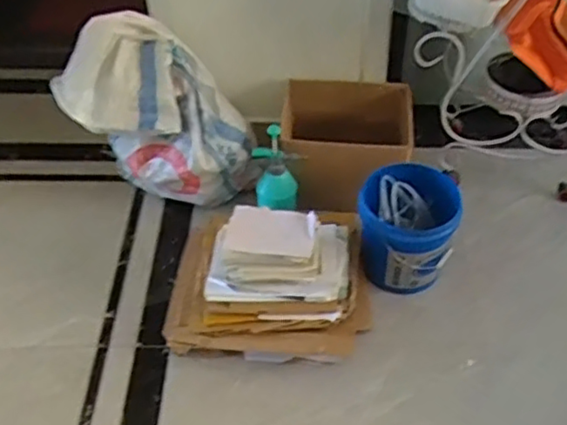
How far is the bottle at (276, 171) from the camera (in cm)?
174.1
